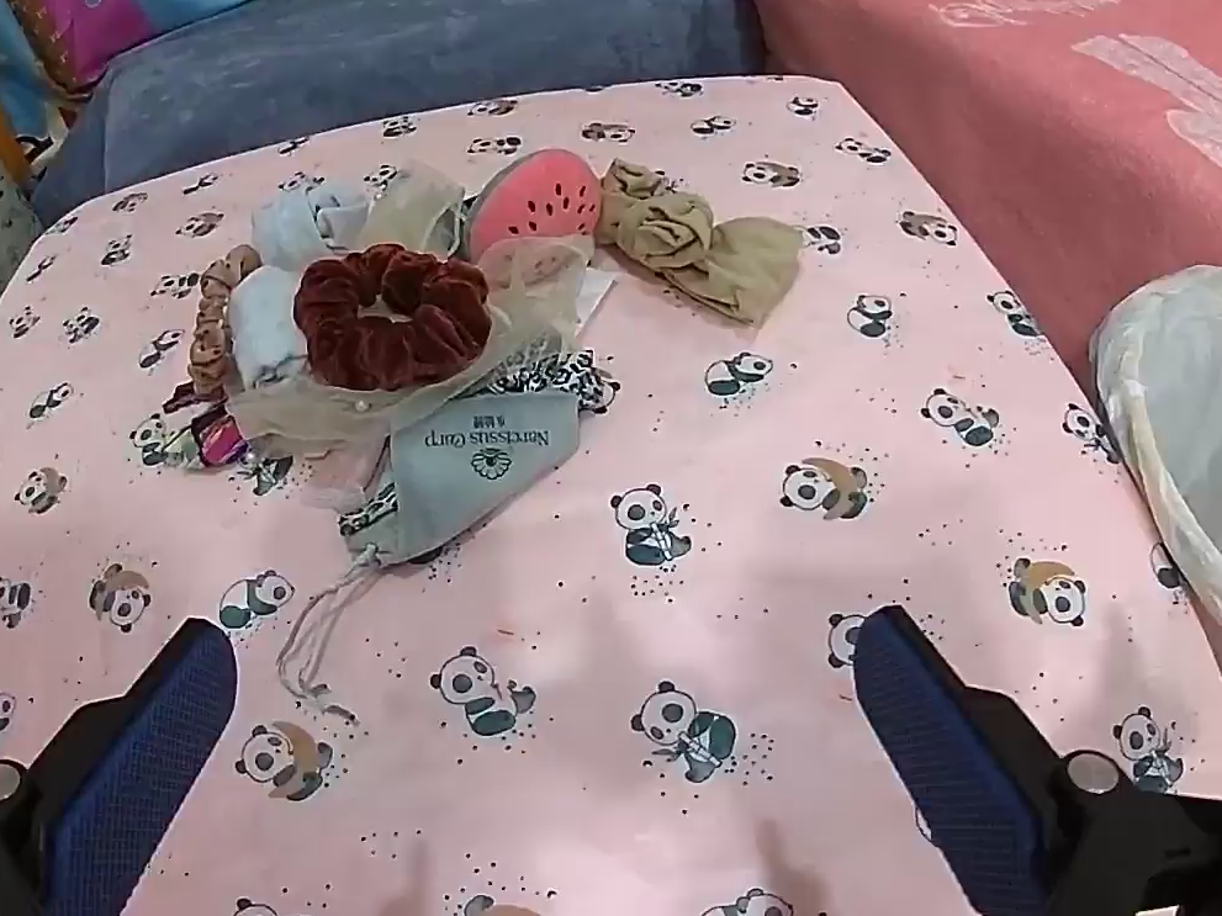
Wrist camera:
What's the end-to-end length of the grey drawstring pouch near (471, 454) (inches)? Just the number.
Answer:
4.2
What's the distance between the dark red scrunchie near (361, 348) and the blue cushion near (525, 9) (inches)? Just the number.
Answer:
23.2
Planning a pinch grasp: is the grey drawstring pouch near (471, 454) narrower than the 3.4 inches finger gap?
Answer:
Yes
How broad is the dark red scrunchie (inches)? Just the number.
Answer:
3.0
